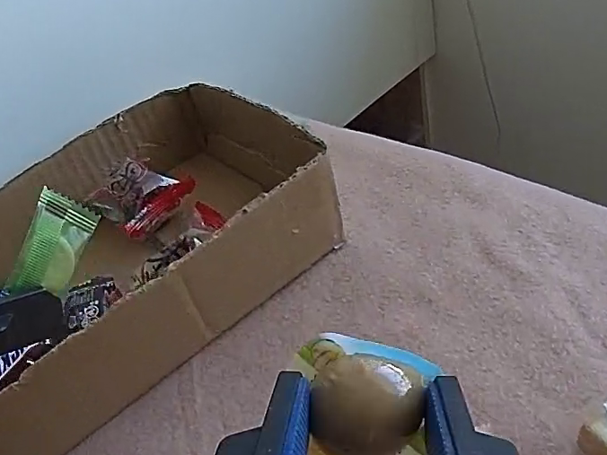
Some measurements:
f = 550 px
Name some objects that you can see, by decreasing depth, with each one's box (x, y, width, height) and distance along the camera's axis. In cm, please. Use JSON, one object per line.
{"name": "red candy wrapper", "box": [85, 157, 111, 83], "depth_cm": 32.0}
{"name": "red candy wrapper", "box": [132, 202, 93, 85], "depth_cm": 29.7}
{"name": "green snack packet", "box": [4, 188, 96, 110], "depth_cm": 17.5}

